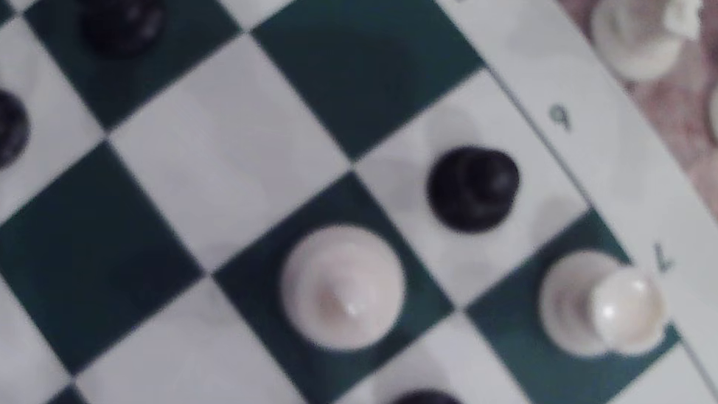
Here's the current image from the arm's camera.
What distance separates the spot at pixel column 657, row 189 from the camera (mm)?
Its depth is about 188 mm.
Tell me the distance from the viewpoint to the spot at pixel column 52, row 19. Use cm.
About 18.8 cm from the camera.
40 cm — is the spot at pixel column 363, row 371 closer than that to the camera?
Yes
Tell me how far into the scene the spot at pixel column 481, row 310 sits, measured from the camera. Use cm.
Looks like 18.4 cm.
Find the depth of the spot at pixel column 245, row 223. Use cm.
About 18.4 cm from the camera.
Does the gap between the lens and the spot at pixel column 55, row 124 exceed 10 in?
No
